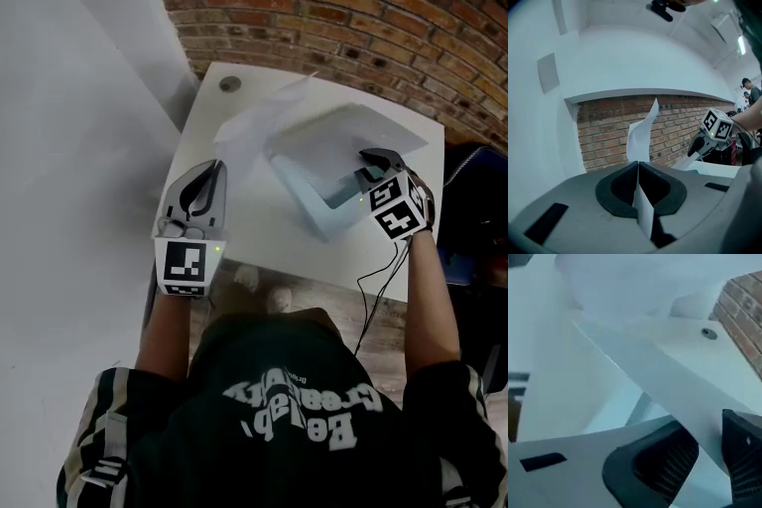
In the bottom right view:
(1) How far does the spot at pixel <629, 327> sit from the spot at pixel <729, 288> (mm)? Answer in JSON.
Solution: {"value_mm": 420}
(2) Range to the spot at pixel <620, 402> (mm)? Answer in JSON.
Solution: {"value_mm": 362}
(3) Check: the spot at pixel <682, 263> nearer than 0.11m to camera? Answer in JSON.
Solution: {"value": false}
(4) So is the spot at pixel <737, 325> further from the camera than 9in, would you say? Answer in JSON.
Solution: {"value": true}
